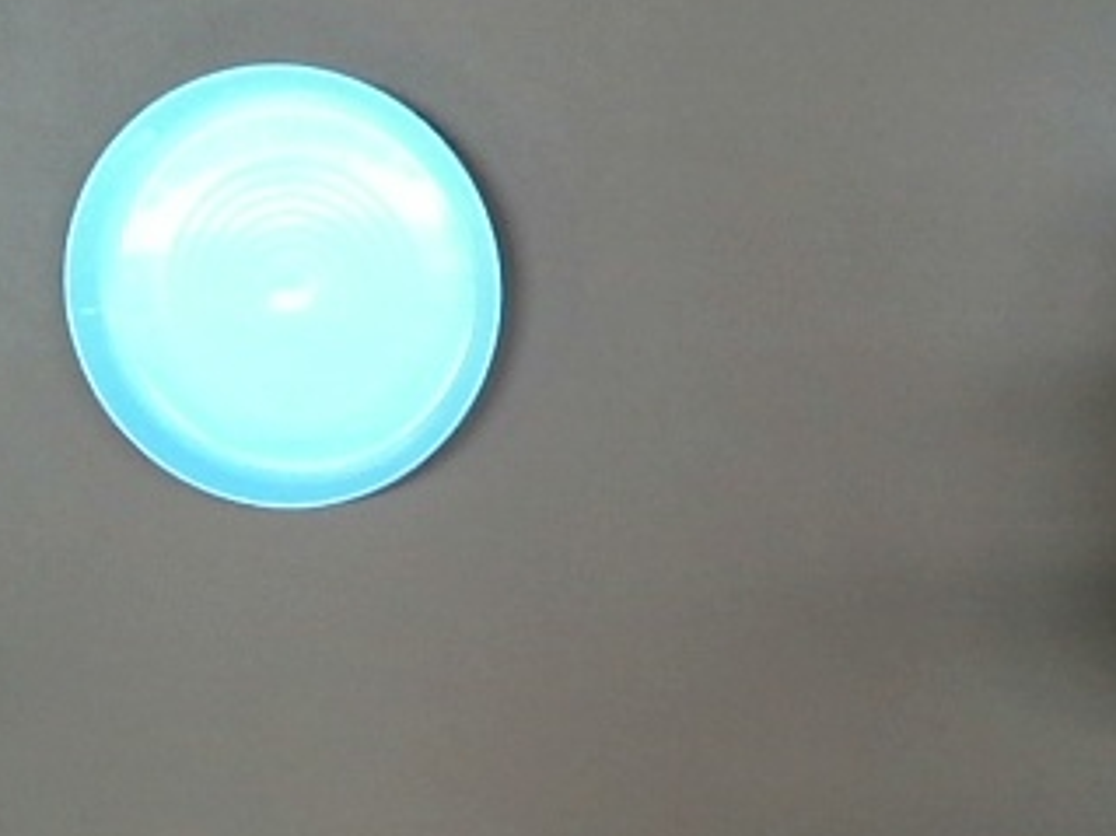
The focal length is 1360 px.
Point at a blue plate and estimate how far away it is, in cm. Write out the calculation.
Location: (281, 239)
Opposite edges: (125, 129), (440, 443)
Apparent size = sqrt((440 - 125)**2 + (443 - 129)**2) = 445 px
Physical size ~ 18.6 cm
Distance = focal length * physical size / apparent size = 1360 * 18.6 / 445 = 56.8 cm
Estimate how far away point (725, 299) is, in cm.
58.6
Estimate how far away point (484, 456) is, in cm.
59.9
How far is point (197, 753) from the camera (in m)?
0.623
